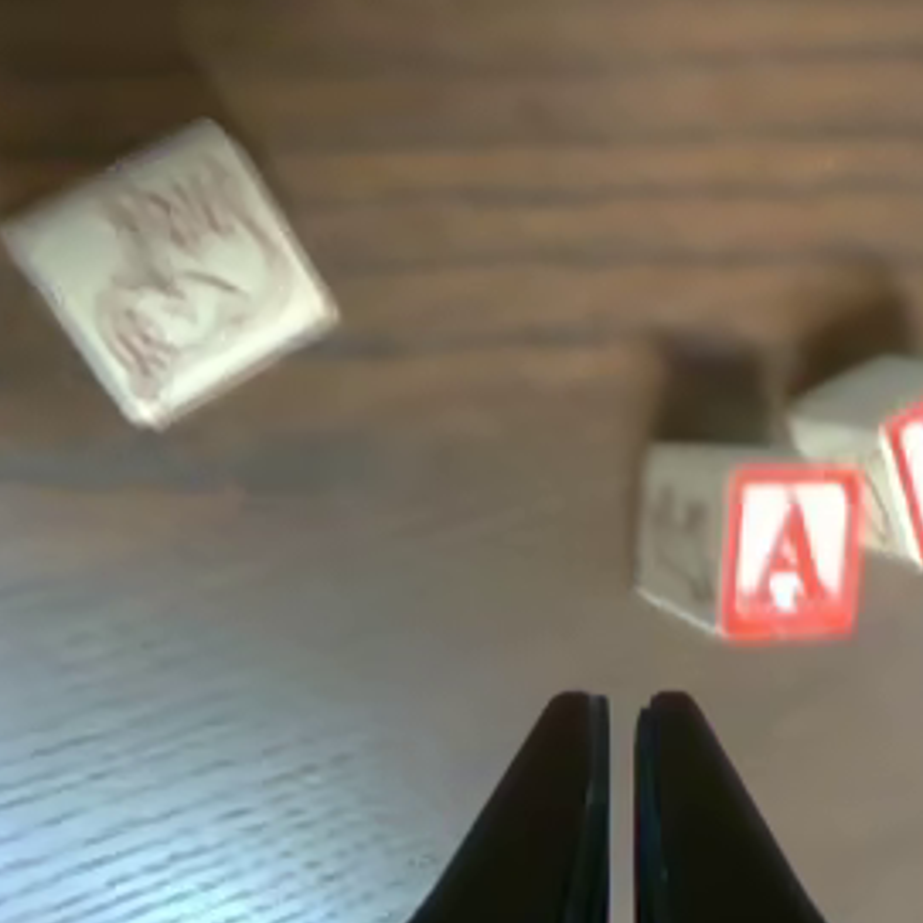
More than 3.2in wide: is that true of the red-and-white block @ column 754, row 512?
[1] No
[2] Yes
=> 1
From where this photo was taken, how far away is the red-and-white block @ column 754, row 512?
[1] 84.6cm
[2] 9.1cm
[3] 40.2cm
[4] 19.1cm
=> 4
